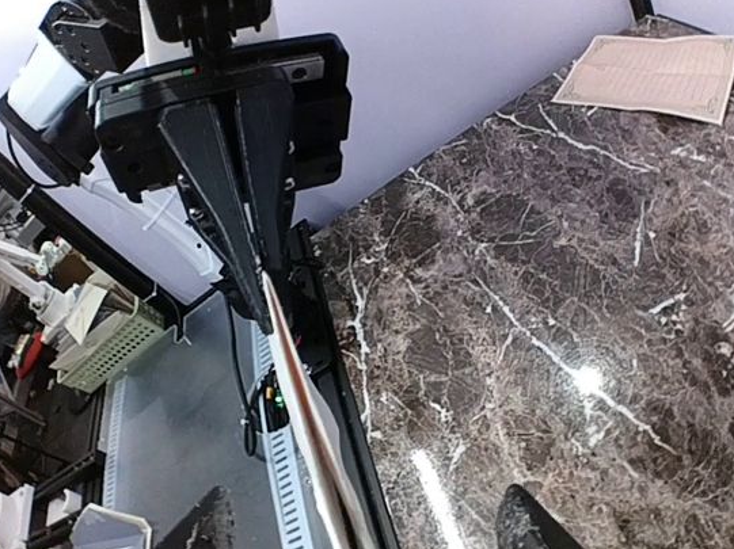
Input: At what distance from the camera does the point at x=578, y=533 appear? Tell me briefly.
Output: The depth of the point at x=578, y=533 is 0.295 m.
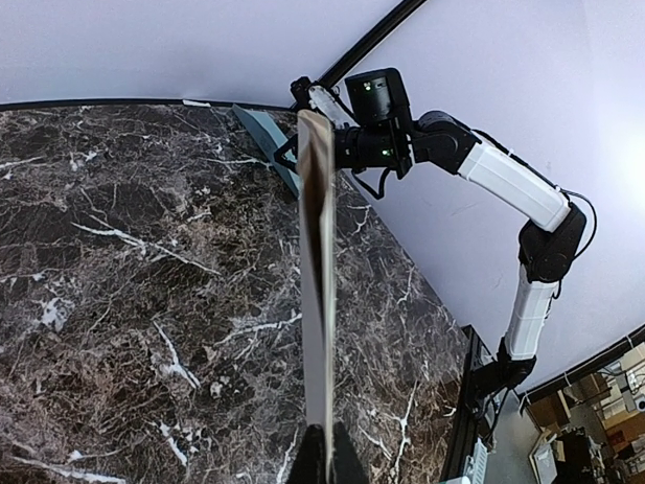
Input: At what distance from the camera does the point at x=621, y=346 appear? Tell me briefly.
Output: The depth of the point at x=621, y=346 is 0.680 m.
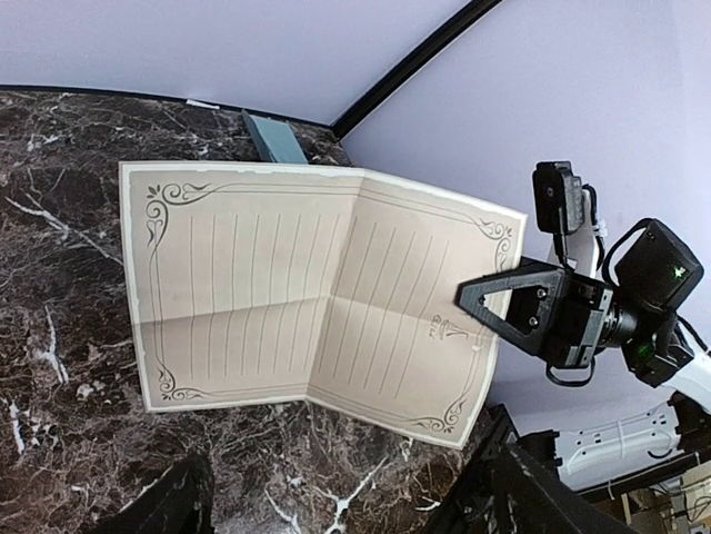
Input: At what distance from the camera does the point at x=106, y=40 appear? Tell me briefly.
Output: The depth of the point at x=106, y=40 is 0.365 m.
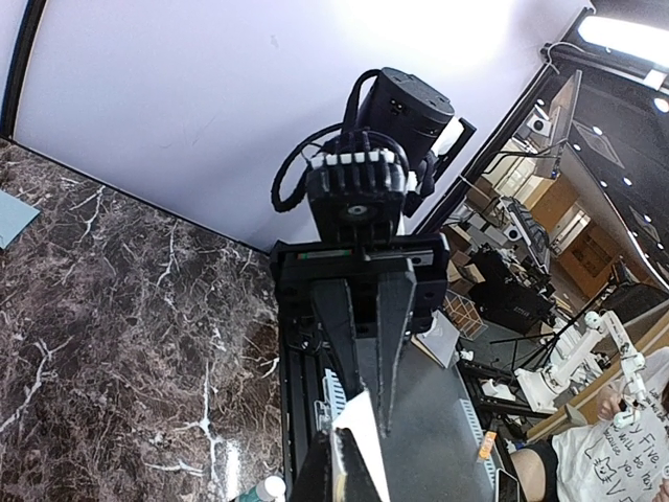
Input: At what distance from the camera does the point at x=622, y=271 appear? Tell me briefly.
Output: The depth of the point at x=622, y=271 is 2.211 m.
